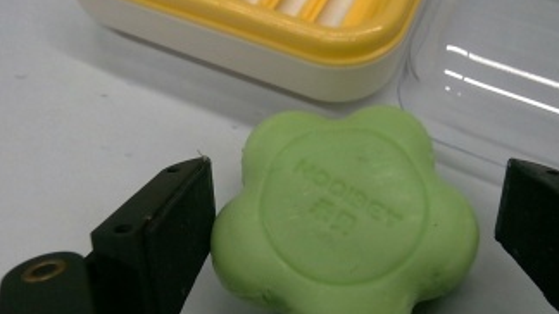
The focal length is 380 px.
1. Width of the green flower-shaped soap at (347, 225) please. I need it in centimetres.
5.8 cm
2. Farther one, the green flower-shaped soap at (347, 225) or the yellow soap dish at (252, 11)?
the yellow soap dish
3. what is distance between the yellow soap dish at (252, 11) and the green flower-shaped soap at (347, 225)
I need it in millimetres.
69 mm
